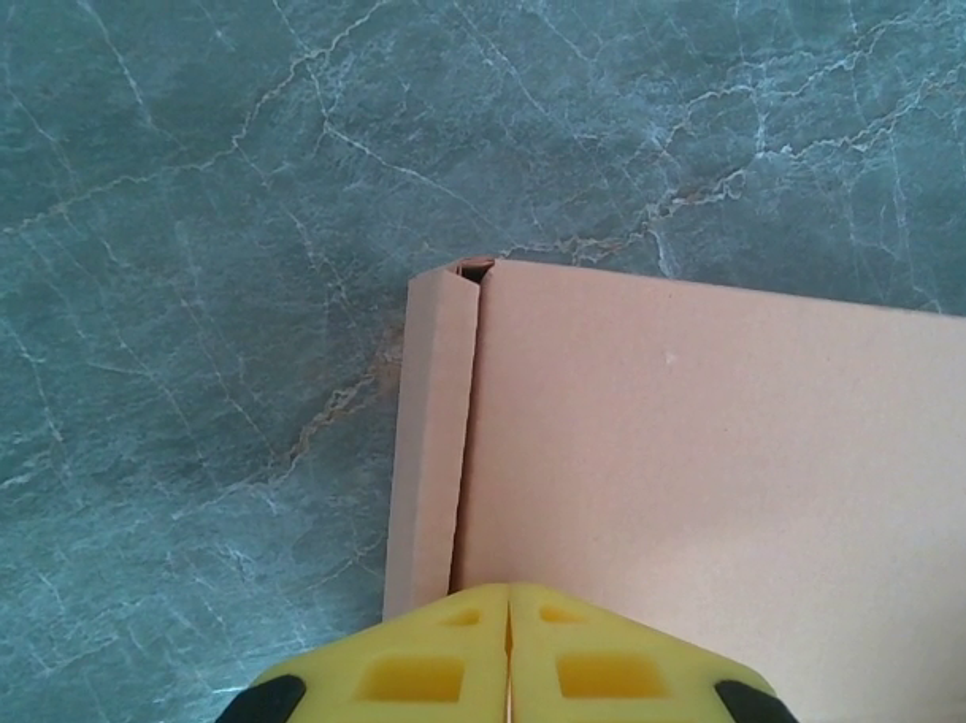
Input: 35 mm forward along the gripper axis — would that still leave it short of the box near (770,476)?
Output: Nope
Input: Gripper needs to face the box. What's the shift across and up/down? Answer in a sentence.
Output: To point right at the box, I need to shift 44 mm to the right and 12 mm up.
